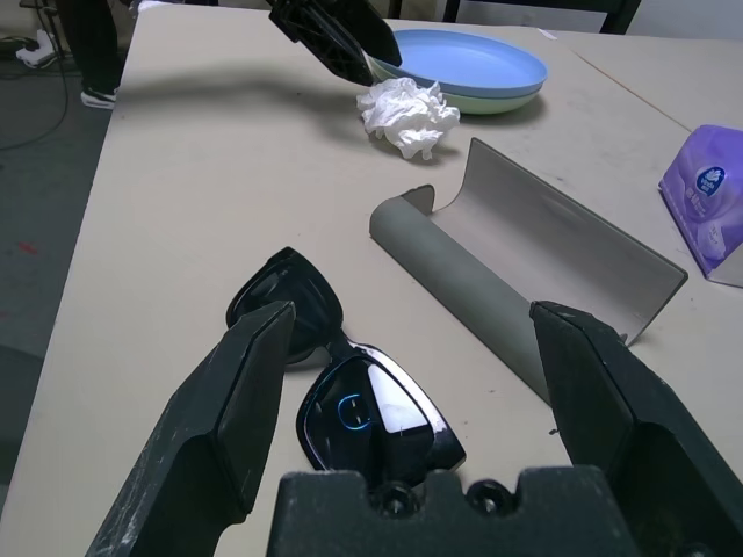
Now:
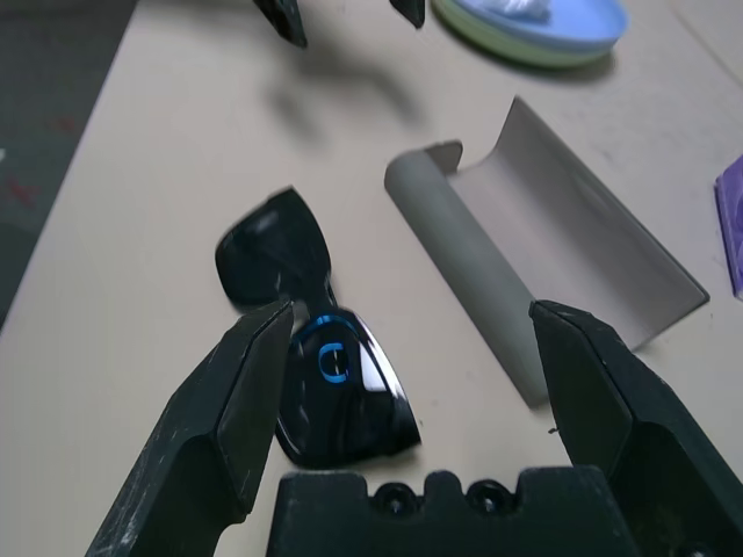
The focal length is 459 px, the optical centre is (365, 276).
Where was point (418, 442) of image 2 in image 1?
[462, 459]
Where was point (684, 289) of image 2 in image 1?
[664, 273]
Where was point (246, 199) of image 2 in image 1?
[245, 265]
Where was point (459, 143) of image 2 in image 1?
[430, 186]
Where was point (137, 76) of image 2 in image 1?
[122, 174]
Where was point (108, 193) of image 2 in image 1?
[113, 280]
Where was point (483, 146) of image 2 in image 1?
[450, 187]
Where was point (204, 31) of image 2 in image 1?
[177, 128]
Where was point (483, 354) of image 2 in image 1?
[499, 368]
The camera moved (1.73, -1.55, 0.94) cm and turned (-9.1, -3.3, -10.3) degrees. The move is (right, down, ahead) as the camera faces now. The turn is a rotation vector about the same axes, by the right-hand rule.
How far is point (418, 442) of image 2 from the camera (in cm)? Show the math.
In image 1: (462, 459)
Lens distortion: small
With the camera's turn undone = (462, 459) rotated by (9.1, 3.3, 10.3) degrees = (457, 397)
Disparity in y = 397 - 442 = -45 px
Pixels from centre = 397 - 276 = 121 px
Depth = (focal length × move down - pixels from centre × move ahead) / disparity = (459 × (-1.55) - 121 × 0.94) / (-45) = (-711.45 - 113.74) / (-45) = -825.19 / (-45) = 18.3 cm
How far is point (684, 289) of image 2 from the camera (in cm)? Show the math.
In image 1: (664, 273)
Lens distortion: small
With the camera's turn undone = (664, 273) rotated by (9.1, 3.3, 10.3) degrees = (707, 257)
Disparity in y = 257 - 289 = -32 px
Pixels from centre = 257 - 276 = -19 px
Depth = (focal length × move down - pixels from centre × move ahead) / disparity = (459 × (-1.55) - (-19) × 0.94) / (-32) = (-711.45 - (-17.86)) / (-32) = -693.59 / (-32) = 21.7 cm
